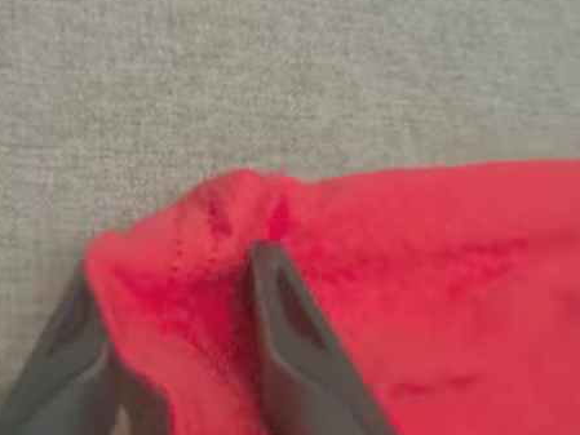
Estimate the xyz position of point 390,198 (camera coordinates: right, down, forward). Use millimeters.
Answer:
(18, -3, 118)

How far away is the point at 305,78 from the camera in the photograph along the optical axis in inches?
5.19

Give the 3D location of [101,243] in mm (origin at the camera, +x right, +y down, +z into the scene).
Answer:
(-29, 4, 94)

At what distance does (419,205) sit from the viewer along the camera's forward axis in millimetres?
120

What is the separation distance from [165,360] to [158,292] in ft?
0.043

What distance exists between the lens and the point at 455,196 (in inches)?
4.86

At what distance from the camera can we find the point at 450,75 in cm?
15.0

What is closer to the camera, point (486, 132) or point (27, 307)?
point (27, 307)

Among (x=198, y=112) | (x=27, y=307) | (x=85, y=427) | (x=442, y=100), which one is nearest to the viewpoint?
(x=85, y=427)

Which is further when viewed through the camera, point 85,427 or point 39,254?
point 39,254

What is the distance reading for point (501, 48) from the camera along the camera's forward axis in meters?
0.162

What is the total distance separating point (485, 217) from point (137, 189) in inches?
2.53

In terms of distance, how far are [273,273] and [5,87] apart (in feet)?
0.186

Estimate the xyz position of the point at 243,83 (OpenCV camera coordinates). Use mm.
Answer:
(-9, -26, 125)

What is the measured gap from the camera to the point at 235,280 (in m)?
0.099

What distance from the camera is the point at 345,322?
0.108 metres

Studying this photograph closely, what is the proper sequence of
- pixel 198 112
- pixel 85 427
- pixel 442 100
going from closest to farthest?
pixel 85 427
pixel 198 112
pixel 442 100

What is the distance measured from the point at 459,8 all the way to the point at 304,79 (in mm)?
54

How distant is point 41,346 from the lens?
0.257 ft

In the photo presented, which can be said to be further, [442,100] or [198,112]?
[442,100]

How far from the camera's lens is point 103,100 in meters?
0.111

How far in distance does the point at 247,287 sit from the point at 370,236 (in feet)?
0.089
